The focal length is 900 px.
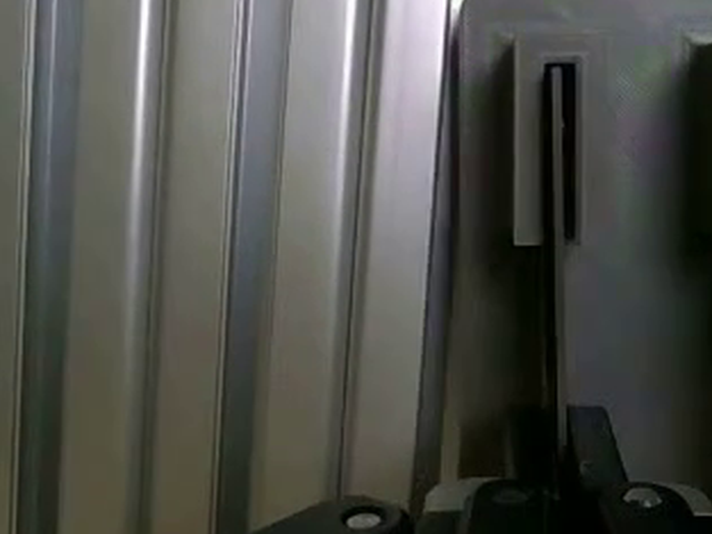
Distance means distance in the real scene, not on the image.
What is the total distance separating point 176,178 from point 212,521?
69mm

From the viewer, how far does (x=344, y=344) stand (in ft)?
0.60

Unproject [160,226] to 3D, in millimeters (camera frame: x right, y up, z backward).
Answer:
(-38, 8, -183)

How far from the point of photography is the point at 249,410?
0.609ft

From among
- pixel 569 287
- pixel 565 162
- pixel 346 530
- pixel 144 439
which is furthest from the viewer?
pixel 144 439

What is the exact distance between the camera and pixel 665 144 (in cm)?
16.1

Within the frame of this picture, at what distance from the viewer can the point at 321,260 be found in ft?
0.59

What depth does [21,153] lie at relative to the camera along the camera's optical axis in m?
0.18

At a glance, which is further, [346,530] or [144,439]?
[144,439]

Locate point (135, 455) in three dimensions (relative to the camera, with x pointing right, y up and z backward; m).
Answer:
(-0.043, -0.037, -0.189)

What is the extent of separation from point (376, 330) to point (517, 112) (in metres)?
0.06

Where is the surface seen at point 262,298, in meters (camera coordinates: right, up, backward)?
(-0.018, -0.006, -0.183)

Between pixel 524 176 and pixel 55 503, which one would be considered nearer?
pixel 524 176

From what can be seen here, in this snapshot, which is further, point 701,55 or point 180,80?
point 180,80

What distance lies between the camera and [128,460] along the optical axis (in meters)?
0.19

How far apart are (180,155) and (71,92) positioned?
0.03 meters

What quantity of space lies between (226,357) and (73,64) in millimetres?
65

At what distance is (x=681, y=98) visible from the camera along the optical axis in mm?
160

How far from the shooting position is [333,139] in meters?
0.18

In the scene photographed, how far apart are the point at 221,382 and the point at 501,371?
0.06 metres

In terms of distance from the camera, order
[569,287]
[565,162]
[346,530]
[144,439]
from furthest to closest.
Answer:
[144,439]
[569,287]
[565,162]
[346,530]

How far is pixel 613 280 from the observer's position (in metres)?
0.17

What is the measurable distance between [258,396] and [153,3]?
0.08m
